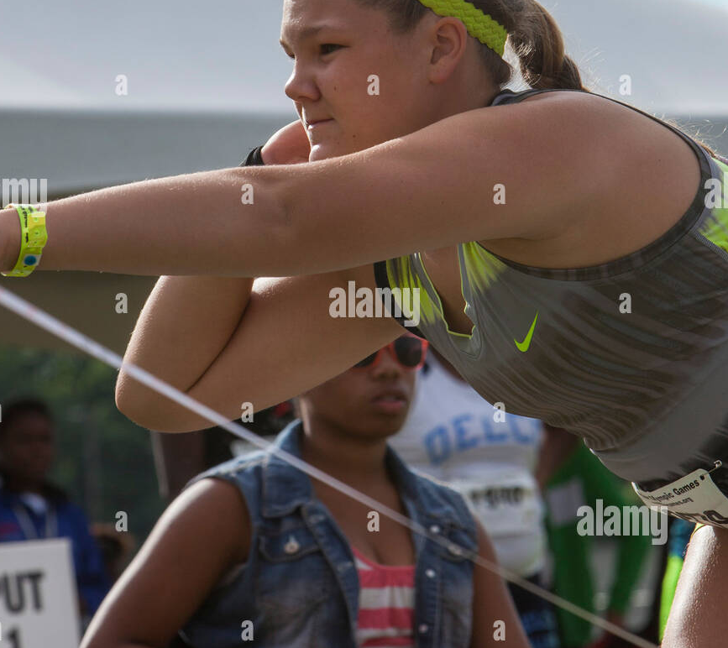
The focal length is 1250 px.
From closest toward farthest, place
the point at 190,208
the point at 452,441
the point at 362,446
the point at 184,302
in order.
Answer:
the point at 190,208
the point at 184,302
the point at 362,446
the point at 452,441

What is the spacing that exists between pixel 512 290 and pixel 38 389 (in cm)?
3041

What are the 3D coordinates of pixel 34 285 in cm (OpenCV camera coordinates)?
(-84, -10, 320)

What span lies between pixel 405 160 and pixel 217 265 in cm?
19

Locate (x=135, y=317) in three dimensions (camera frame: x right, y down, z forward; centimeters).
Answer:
(-62, -2, 341)

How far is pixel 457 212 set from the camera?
1099 millimetres

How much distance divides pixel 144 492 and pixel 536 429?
77.8ft

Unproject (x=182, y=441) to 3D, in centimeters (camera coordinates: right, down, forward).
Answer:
(-44, 28, 301)

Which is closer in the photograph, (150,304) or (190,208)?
(190,208)

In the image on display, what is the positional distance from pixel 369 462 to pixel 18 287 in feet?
3.91

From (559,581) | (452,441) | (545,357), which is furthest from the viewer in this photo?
(559,581)

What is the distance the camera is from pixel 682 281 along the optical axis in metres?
1.22

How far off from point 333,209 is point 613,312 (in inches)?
12.6

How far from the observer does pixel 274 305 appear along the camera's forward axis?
5.36ft

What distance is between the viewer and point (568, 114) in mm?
1166

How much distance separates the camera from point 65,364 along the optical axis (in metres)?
29.7

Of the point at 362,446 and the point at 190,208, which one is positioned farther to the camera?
the point at 362,446

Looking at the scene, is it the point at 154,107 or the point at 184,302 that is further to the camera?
the point at 154,107

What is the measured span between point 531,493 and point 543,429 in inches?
24.6

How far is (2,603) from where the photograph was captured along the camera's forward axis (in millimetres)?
3969

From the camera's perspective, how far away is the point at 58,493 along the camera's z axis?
514 cm

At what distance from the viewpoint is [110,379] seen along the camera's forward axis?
28.4 m

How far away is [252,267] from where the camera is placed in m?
1.09
